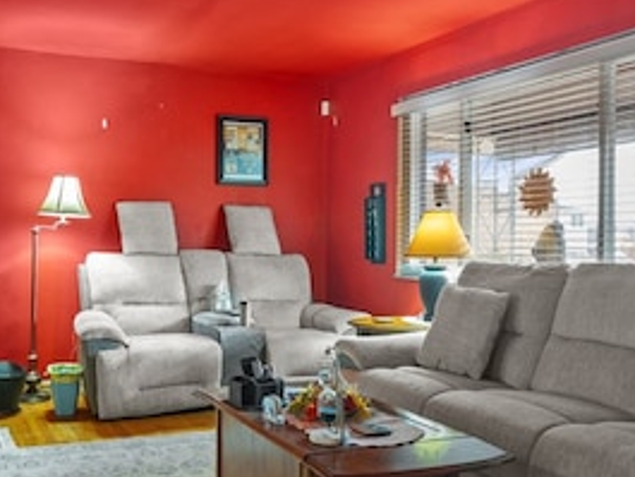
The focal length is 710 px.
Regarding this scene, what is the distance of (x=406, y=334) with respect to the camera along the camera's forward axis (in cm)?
395

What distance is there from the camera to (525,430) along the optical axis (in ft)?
8.64

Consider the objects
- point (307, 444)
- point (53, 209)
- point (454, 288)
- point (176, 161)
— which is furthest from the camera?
point (176, 161)

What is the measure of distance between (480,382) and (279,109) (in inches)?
126

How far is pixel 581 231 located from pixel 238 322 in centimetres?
214

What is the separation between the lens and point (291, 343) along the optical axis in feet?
15.6

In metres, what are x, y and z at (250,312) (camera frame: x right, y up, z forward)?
(-0.51, -0.54, 5.11)

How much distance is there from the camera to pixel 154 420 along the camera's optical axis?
13.6 feet

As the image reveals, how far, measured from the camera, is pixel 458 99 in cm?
462

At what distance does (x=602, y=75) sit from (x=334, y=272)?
9.06 feet

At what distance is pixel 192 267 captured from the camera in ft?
16.8

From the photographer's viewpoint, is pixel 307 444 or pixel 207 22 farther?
pixel 207 22

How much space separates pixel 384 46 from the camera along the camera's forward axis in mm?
4978

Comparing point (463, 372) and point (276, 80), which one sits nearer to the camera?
point (463, 372)

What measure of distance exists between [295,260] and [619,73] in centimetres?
261

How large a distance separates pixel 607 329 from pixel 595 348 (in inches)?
3.7

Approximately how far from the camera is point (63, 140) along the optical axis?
16.4 ft

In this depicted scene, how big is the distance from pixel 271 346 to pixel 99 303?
1.20 meters

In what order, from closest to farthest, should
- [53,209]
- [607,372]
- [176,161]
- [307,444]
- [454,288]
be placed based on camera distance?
[307,444] → [607,372] → [454,288] → [53,209] → [176,161]

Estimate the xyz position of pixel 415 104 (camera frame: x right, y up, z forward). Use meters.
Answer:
(0.62, 0.89, 4.93)

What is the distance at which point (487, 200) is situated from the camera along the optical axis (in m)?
4.52

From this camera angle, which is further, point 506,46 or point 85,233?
point 85,233

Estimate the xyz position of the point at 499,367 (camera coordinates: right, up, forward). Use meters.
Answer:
(0.83, -0.61, 3.50)
